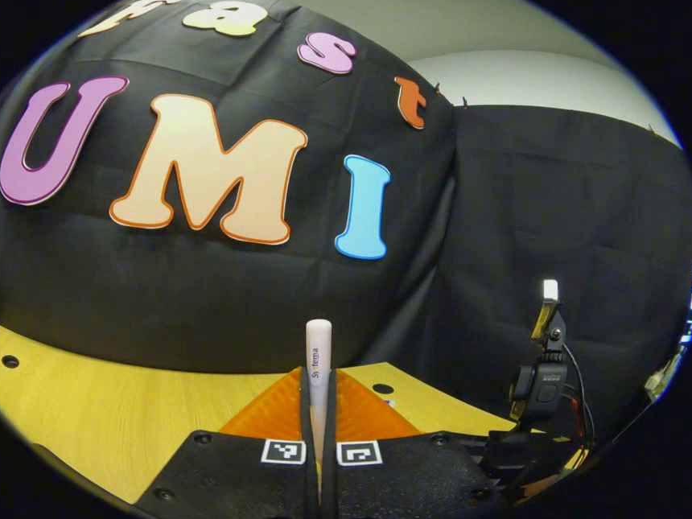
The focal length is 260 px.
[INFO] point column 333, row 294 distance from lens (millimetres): 578
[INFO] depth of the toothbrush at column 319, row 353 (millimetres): 126
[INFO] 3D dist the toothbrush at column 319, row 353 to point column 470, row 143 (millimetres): 1023
